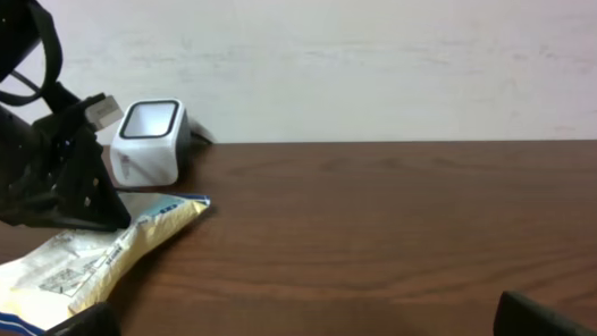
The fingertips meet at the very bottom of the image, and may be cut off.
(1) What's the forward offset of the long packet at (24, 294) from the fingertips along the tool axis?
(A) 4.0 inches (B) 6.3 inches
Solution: (B)
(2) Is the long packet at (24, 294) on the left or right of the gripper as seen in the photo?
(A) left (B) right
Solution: (A)
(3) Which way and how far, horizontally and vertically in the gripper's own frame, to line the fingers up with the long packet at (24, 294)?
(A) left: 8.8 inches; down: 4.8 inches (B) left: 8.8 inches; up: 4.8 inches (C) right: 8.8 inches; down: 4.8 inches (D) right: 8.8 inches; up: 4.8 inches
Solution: (A)
